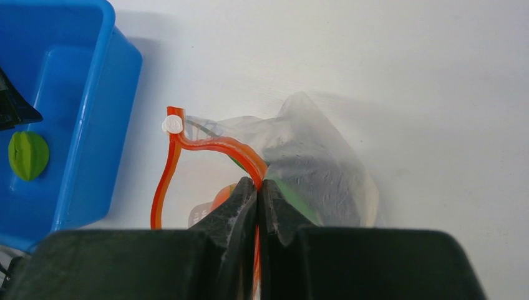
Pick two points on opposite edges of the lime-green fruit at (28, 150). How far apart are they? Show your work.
Real size: about 9.6 cm
Edges: (28, 132), (28, 180)
Size in pixels = 180 - 132 = 48 px
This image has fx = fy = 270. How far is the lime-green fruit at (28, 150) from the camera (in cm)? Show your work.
Depth = focal length * real size / size in pixels = 270 * 9.6 / 48 = 54.0 cm
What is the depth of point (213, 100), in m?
0.486
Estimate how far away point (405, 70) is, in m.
0.420
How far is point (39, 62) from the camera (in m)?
0.564
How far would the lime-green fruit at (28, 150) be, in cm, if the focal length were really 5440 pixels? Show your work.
Depth = focal length * real size / size in pixels = 5440 * 9.6 / 48 = 1088.0 cm
